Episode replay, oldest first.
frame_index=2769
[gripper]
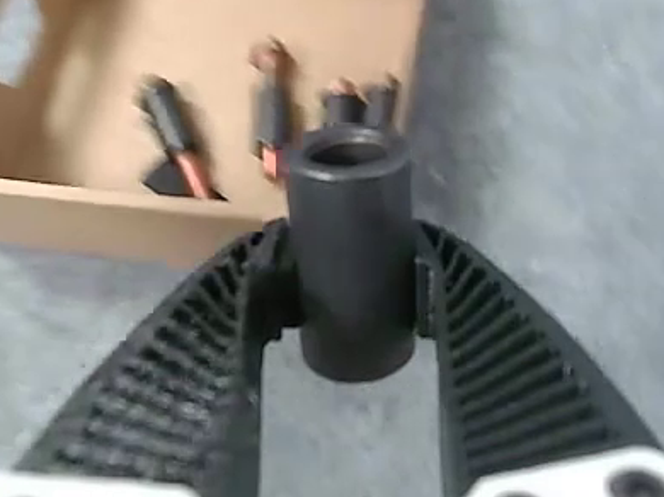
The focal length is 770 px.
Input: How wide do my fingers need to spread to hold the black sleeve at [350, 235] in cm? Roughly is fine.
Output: The black sleeve at [350, 235] is approximately 2 cm in width.
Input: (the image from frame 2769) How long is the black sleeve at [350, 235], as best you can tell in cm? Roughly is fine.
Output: A ruler laid along the black sleeve at [350, 235] would read about 4 cm.
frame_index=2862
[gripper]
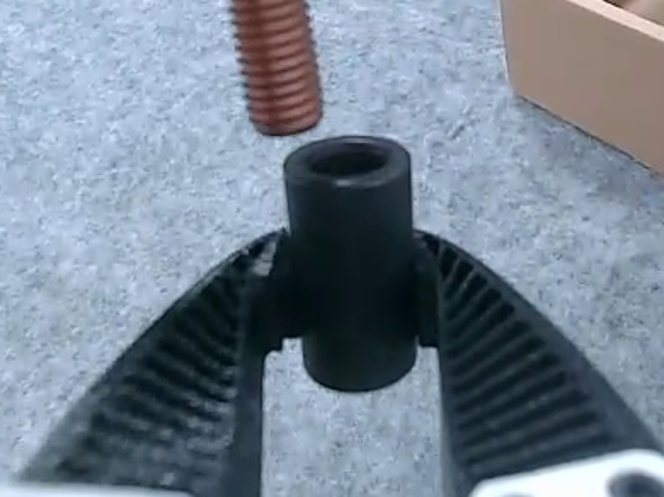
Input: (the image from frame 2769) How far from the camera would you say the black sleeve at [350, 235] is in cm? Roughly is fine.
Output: From the lens, the black sleeve at [350, 235] is about 12 cm away.
